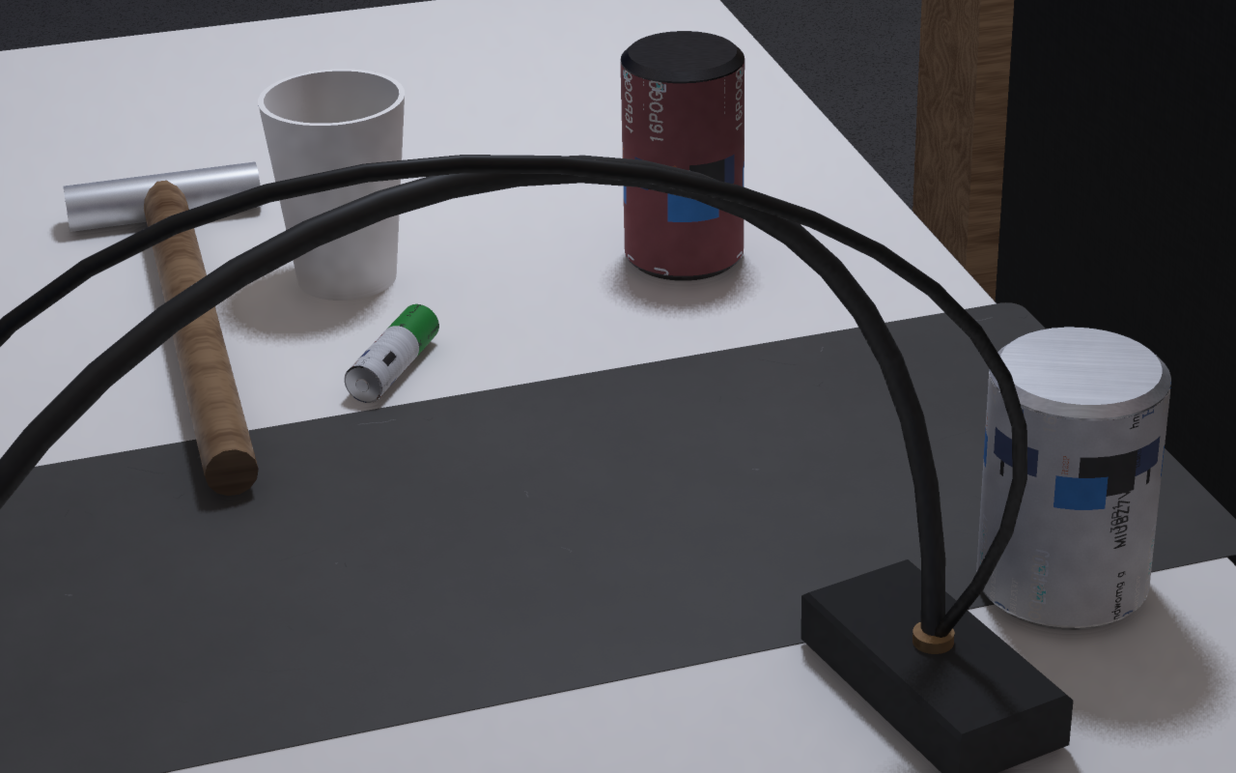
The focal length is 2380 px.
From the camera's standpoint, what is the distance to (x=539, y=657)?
1.000 meters

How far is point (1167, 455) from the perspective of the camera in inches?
44.49

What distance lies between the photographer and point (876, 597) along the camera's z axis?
988 mm

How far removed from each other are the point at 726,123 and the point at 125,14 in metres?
2.449

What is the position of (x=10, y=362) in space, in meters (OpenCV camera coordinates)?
(-0.315, -0.012, 1.236)

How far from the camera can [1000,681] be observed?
36.84 inches

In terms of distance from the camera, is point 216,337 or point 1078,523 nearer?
point 1078,523

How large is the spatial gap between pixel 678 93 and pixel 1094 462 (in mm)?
370

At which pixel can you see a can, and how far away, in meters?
(687,132), 1.252 meters

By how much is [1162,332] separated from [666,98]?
0.565 metres

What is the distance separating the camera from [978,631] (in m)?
0.965

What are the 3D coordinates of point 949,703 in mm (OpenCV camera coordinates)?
(129, 123, 924)

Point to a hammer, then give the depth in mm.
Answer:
(175, 274), 1264 mm

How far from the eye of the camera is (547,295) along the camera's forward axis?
1.289 meters

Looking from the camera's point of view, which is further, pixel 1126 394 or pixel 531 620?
pixel 531 620

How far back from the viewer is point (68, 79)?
1.572 m

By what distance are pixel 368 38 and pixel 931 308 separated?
531mm

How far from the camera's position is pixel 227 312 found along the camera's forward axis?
1.279 meters

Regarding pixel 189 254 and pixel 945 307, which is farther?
pixel 189 254
